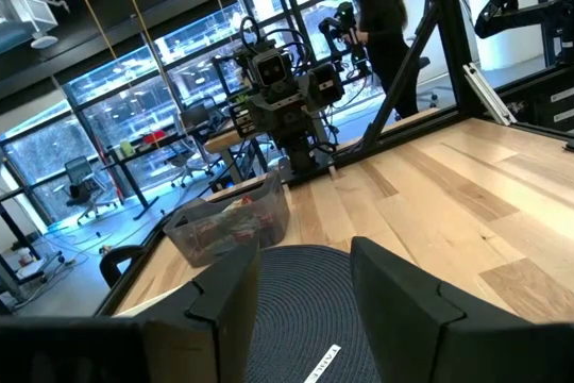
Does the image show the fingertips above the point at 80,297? Yes.
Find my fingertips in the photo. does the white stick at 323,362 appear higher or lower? In the photo, the white stick at 323,362 appears lower than the fingertips.
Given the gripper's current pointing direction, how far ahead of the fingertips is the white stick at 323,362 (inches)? 5.5 inches in the pointing direction.
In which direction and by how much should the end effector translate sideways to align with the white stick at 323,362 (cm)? Approximately 3.2 centimeters right.
